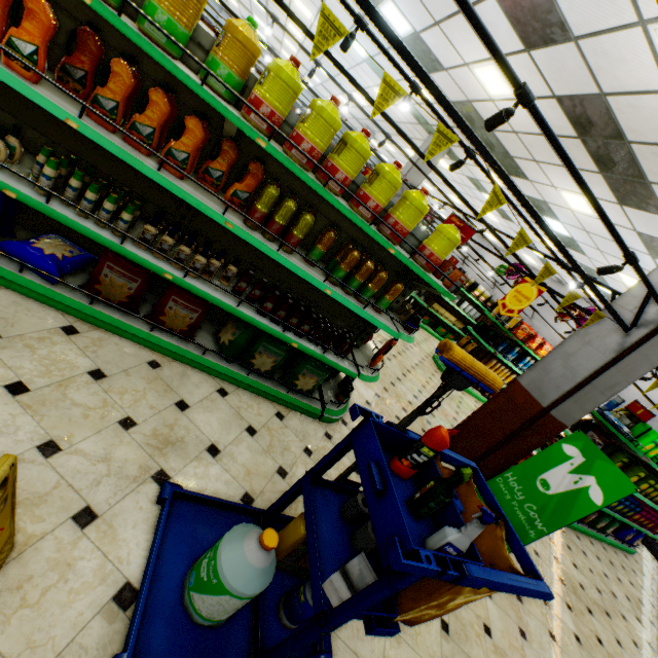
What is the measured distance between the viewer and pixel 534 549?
4758mm

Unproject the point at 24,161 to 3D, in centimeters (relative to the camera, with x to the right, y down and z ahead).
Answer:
(-215, -118, 232)

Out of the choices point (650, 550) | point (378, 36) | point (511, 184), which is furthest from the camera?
point (650, 550)

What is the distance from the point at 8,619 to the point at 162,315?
1.95m

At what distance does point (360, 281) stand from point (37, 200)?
233 centimetres

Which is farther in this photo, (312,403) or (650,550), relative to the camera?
(650,550)

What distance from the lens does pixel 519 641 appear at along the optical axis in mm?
3146

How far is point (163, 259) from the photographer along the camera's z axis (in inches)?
101

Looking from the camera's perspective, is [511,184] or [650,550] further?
[650,550]

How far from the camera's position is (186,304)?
9.07 feet

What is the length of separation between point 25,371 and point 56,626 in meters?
1.39

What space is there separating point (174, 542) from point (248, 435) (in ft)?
3.54

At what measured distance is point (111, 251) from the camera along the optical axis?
2500 millimetres

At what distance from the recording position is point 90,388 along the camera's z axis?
88.0 inches

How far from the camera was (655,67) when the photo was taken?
3.57m

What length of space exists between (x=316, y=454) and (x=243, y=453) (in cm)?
83

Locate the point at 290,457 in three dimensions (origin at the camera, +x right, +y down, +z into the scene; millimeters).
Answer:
(-348, 1155, 2969)

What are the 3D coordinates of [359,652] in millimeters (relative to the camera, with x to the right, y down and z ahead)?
(194, 2065, 2102)

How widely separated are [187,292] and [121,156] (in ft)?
3.49

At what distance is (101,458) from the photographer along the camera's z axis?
1.96 metres

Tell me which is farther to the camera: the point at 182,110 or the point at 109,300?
the point at 109,300

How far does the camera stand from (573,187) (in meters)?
7.14

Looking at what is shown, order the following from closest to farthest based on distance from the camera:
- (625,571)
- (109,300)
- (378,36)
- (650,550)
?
(109,300) < (625,571) < (378,36) < (650,550)
